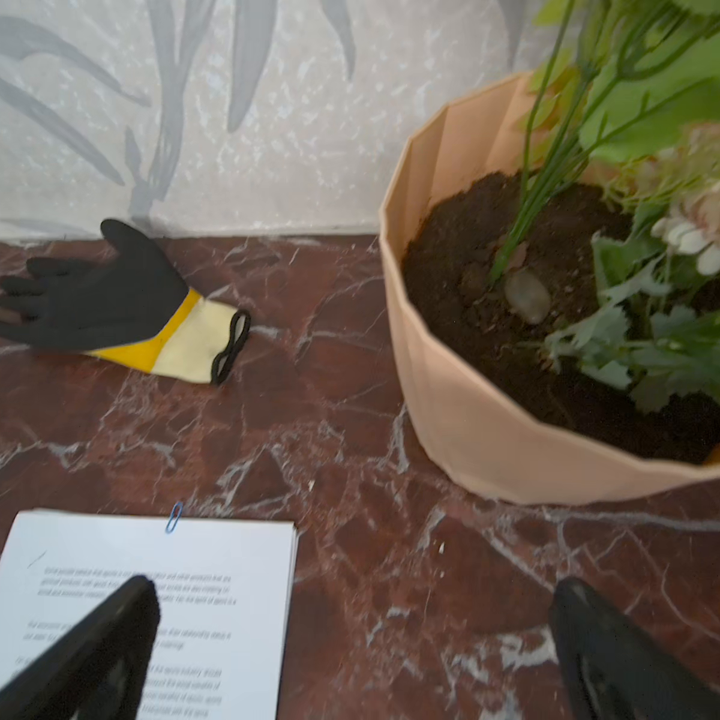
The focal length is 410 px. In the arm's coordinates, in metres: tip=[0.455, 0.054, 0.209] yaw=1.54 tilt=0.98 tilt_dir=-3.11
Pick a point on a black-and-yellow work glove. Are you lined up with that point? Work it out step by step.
Black-and-yellow work glove: pixel (123, 311)
Where the gripper would land, going straight down: (379, 604)
Error right in the image ~ -0.218 m
Error up in the image ~ 0.207 m
Image right, in the arm's axes = (cos(yaw), sin(yaw)) = (cos(1.54), sin(1.54)) = (0.031, 1.000)
Image up, in the arm's axes = (-sin(yaw), cos(yaw)) = (-1.000, 0.031)
Move = error right * image right + error up * image up = -0.218 * (0.031, 1.000) + 0.207 * (-1.000, 0.031) = (-0.214, -0.212) m
Target = tip + move = (0.455, 0.054) + (-0.214, -0.212) = (0.241, -0.158) m
Length of the move = sqrt((-0.214)**2 + (-0.212)**2) = 0.301 m
Lined up (within 0.02 m)? 0.301 >= 0.02, so no
